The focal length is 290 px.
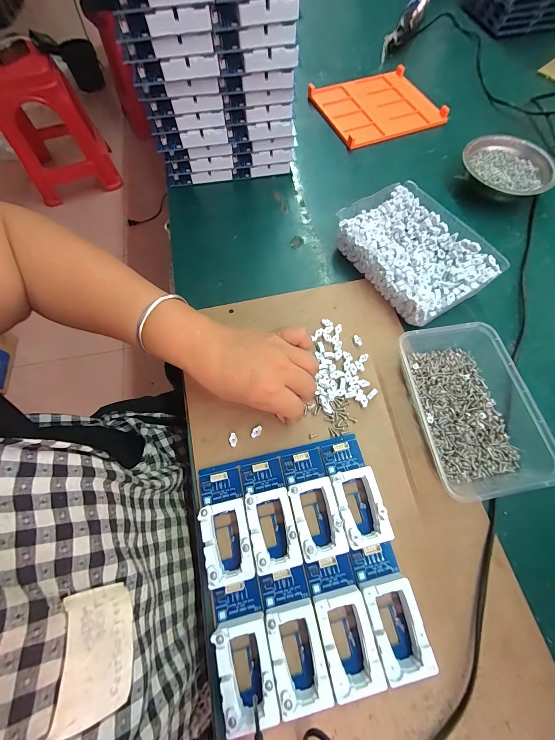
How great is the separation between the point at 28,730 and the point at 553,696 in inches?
13.99

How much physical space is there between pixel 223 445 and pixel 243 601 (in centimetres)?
13.3

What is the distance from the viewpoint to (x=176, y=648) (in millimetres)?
233

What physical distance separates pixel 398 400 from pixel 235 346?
18.9cm

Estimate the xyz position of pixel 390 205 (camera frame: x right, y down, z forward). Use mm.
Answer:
(148, -216, 382)

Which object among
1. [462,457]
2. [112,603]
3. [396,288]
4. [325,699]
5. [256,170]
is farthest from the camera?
[256,170]

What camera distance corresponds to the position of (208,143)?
15.73 inches

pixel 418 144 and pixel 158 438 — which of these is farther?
pixel 418 144

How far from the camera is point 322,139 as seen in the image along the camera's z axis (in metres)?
0.491

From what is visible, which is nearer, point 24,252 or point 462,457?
point 24,252

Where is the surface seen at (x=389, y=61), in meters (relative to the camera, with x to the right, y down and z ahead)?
(0.225, -0.624, 0.587)

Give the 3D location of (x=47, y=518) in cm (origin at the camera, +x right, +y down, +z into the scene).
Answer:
(-13.1, 8.5, 16.6)

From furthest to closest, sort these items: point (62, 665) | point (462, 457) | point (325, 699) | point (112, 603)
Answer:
point (462, 457), point (325, 699), point (112, 603), point (62, 665)

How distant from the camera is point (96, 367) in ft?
3.880

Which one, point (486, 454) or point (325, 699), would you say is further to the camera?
point (486, 454)

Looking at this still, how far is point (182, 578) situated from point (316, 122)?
2.264ft

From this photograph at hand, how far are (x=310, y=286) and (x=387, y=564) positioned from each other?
311 millimetres

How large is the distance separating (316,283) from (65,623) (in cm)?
37.1

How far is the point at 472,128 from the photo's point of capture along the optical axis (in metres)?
0.501

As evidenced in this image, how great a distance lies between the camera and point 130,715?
6.41 inches

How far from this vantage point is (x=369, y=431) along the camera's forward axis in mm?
305

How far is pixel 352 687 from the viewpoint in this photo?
8.59 inches

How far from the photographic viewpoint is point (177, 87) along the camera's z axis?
339mm
